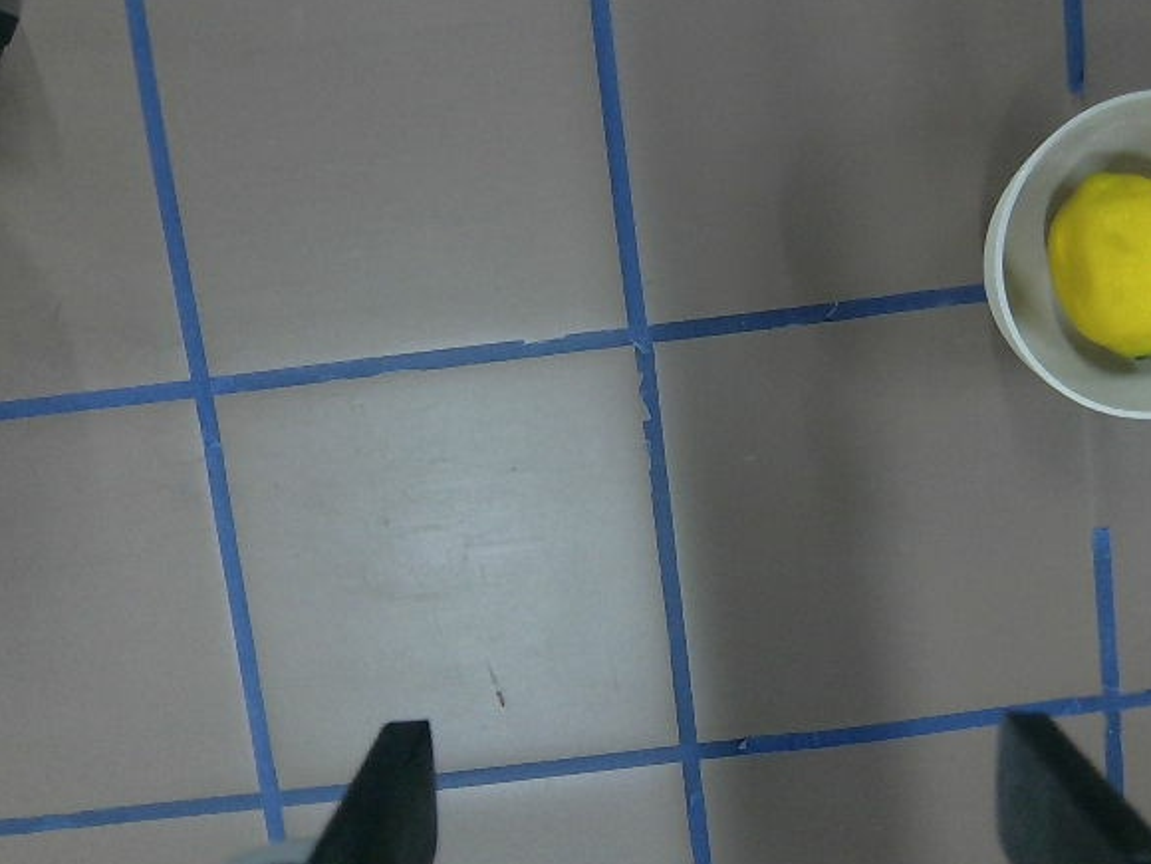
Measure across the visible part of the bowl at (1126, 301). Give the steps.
Real size ≈ 14.7 cm
Edge pixels: (1126, 96), (1126, 416)
Apparent size = 416 − 96 = 320 px
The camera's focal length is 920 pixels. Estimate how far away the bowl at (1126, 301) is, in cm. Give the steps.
Distance from the camera = focal length × real size / apparent size = 920 × 14.7 / 320 = 42.3 cm
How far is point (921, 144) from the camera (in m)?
0.485
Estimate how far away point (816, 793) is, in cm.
52.8
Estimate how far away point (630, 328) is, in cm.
49.6
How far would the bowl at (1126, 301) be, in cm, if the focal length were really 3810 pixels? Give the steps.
Distance from the camera = focal length × real size / apparent size = 3810 × 14.7 / 320 = 175.0 cm
